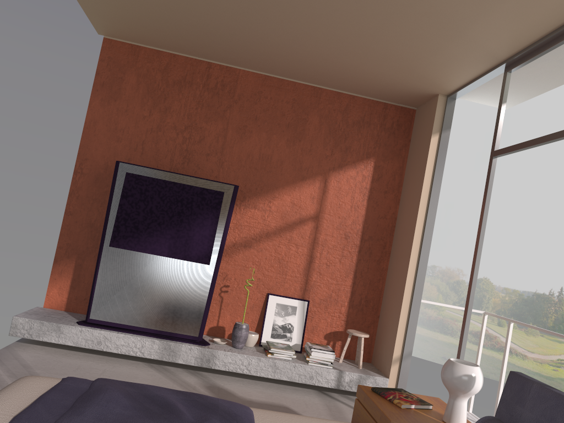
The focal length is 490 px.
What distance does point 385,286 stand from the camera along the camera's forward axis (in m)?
5.38

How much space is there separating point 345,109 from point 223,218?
187 centimetres

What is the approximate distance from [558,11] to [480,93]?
1619mm

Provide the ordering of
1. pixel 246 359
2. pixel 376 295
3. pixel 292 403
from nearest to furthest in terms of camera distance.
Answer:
pixel 292 403, pixel 246 359, pixel 376 295

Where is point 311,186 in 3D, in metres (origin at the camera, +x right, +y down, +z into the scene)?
(0.32, -0.27, 5.35)

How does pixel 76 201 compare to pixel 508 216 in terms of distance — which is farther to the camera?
pixel 508 216

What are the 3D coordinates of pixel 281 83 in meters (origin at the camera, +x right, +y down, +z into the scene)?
(0.00, -1.40, 5.36)

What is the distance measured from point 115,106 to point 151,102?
1.22 feet

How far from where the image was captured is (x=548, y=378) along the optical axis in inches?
727

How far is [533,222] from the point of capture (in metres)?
19.6

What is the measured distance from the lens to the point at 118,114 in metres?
5.13

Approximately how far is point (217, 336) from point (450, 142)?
19.1m

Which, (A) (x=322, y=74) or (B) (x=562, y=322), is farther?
(B) (x=562, y=322)

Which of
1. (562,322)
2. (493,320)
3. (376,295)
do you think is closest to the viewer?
(376,295)

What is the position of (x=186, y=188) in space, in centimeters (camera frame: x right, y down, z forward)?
(-93, -23, 479)

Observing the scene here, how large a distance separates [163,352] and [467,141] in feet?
65.0

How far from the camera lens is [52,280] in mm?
4984

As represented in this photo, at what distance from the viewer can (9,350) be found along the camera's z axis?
426 cm

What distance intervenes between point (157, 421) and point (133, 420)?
0.09 m

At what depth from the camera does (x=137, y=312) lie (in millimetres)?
4609

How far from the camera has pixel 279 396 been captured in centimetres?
445

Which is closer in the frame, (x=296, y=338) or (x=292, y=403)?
(x=292, y=403)

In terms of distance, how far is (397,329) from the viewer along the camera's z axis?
15.8ft
